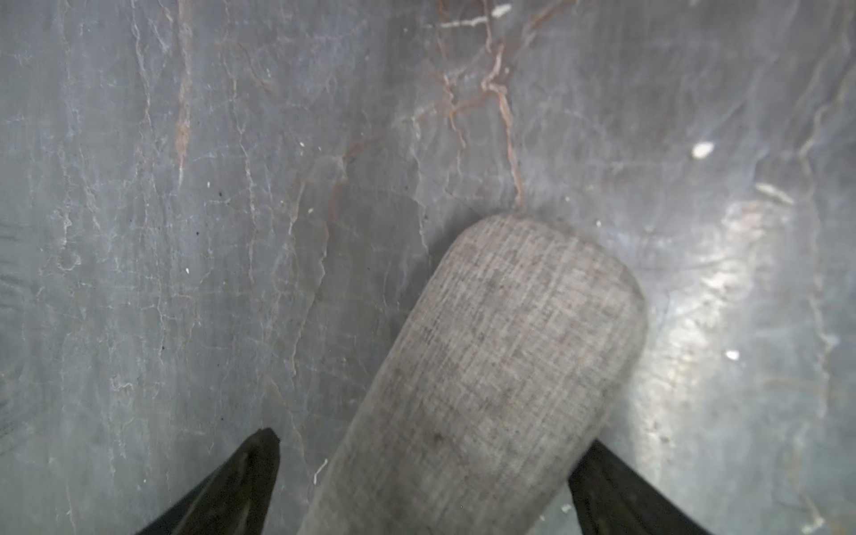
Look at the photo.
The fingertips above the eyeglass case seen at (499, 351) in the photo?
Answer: No
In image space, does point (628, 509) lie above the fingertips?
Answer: No
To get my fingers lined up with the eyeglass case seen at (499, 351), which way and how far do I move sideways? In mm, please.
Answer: Right by 21 millimetres
